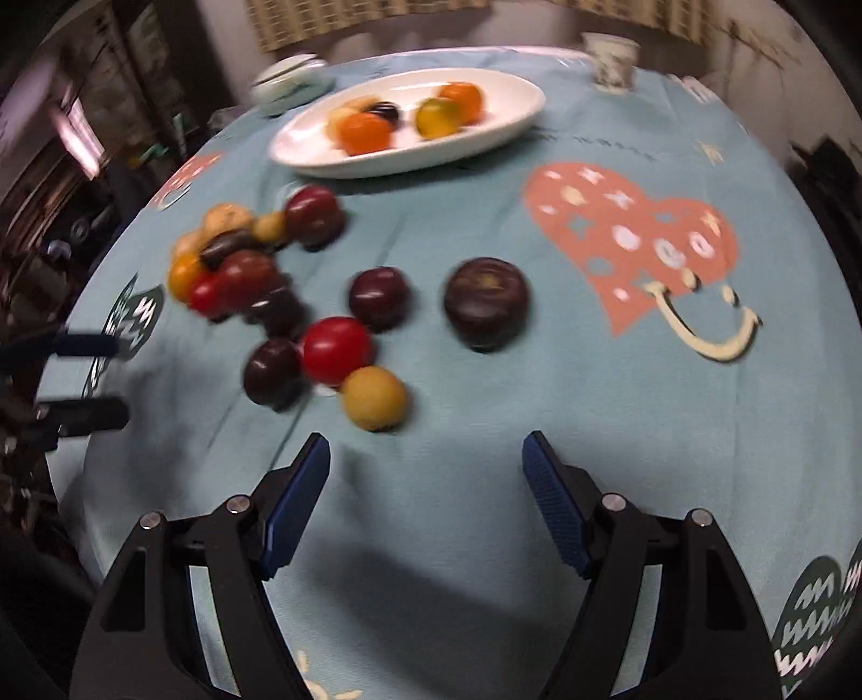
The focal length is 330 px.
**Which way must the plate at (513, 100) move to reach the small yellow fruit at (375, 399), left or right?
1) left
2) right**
1

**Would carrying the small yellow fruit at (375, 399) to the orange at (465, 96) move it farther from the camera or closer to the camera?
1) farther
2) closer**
1

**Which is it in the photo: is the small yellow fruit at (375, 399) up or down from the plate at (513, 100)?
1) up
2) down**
2

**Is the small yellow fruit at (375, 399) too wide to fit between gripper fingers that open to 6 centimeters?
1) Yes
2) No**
2

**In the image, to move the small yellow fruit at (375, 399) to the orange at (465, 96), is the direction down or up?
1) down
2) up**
2

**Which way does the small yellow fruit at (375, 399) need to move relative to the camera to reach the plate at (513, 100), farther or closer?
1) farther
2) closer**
1

